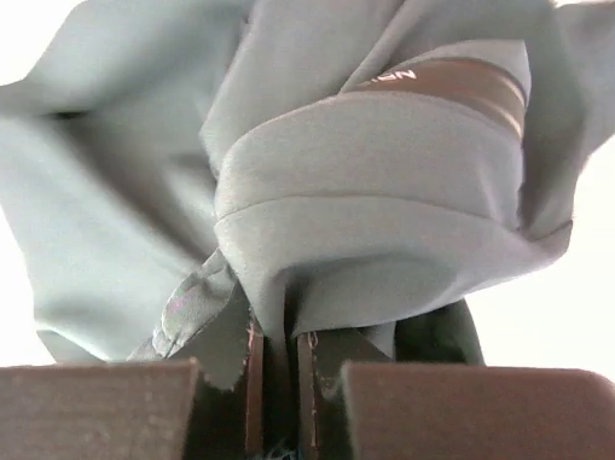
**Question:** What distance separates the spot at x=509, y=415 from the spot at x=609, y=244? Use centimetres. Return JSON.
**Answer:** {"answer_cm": 30.7}

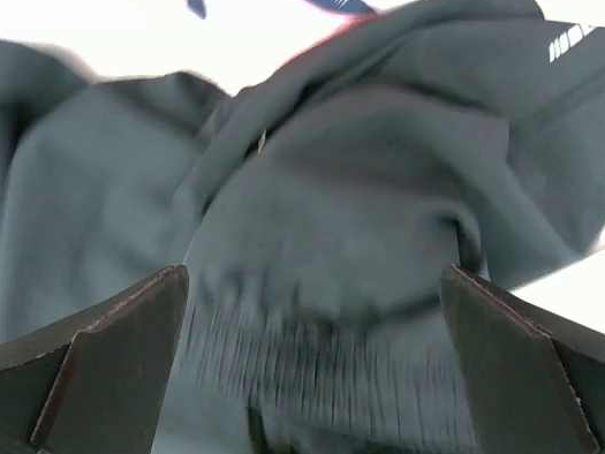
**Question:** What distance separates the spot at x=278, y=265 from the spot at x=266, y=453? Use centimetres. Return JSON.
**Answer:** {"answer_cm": 12.1}

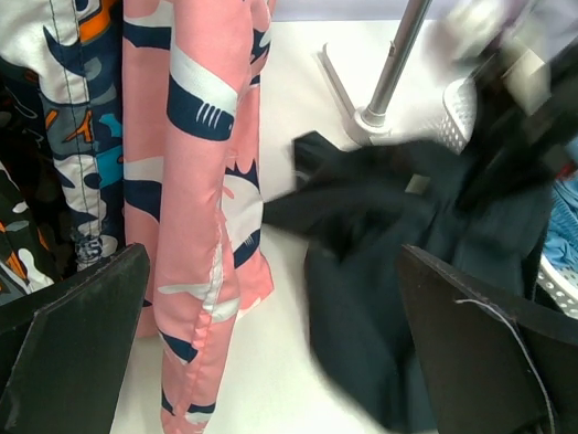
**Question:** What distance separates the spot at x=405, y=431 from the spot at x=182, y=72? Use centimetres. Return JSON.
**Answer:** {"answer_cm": 34.8}

